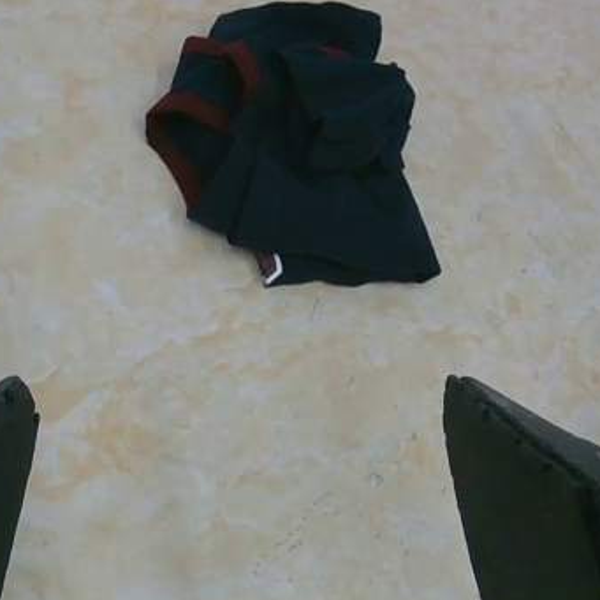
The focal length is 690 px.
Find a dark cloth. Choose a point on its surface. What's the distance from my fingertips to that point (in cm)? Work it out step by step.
Where the fingertips would meet: at (242, 395), depth ≈ 14.9 cm
Dark cloth: at (277, 131), depth ≈ 48.4 cm
Ahead = object depth - fingertip depth = 48.4 - 14.9 = 33.5 cm
Right of the fingertips ≈ 2.7 cm
Down from the fingertips ≈ -14.3 cm
Total distance = √(ahead² + right² + down²) = √(33.5² + 2.7² + (-14.3)²) = 36.5 cm
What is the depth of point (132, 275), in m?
0.447
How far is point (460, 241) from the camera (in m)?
0.545
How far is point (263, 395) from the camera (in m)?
0.431
